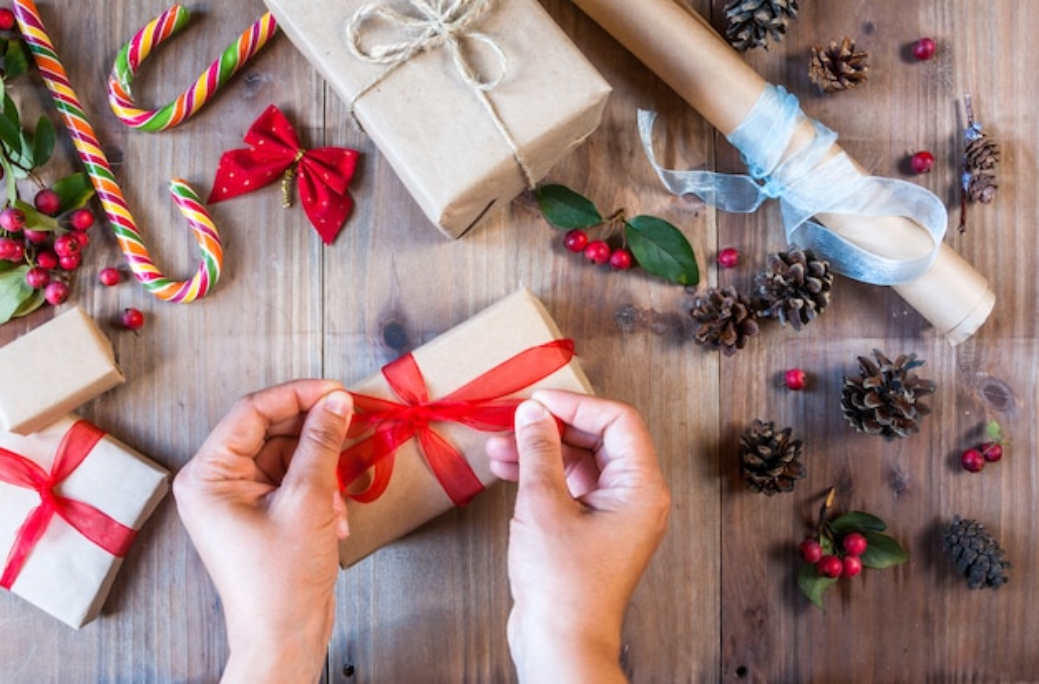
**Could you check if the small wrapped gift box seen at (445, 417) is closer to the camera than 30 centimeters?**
no

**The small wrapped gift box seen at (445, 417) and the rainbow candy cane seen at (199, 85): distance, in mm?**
237 millimeters

